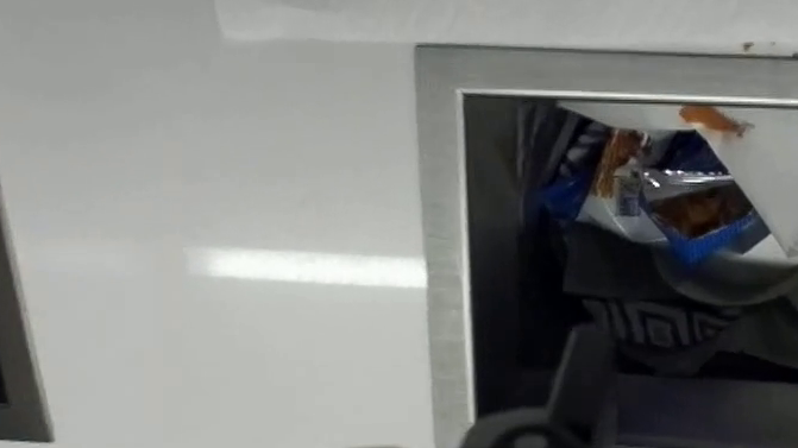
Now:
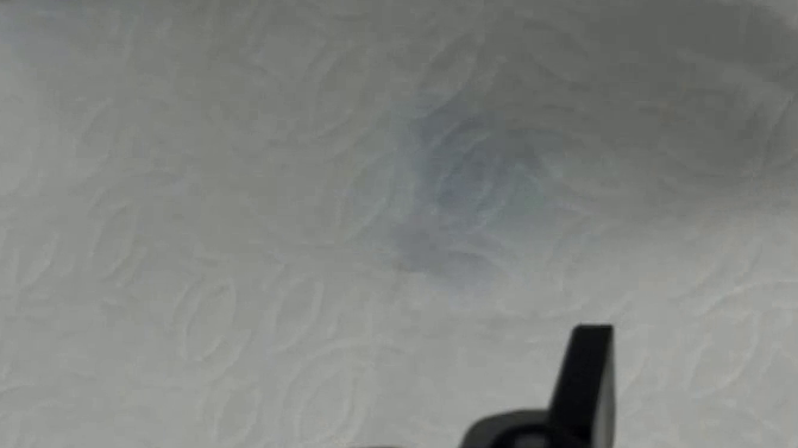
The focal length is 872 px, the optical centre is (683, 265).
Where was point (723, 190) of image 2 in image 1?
out of view
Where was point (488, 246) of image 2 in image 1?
out of view
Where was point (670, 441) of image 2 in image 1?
out of view
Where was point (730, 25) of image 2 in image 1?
out of view
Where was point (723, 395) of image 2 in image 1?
out of view
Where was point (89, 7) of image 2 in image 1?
out of view
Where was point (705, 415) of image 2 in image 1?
out of view
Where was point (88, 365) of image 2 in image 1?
out of view
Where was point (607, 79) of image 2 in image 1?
out of view
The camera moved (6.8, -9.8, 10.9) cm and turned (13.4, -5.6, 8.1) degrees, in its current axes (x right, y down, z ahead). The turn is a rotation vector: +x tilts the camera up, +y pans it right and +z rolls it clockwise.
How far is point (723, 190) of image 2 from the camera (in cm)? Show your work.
In image 1: out of view, so can't triangulate
Estimated depth ≈ 20.9 cm
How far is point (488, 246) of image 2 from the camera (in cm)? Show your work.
In image 1: out of view, so can't triangulate
Estimated depth ≈ 22.0 cm
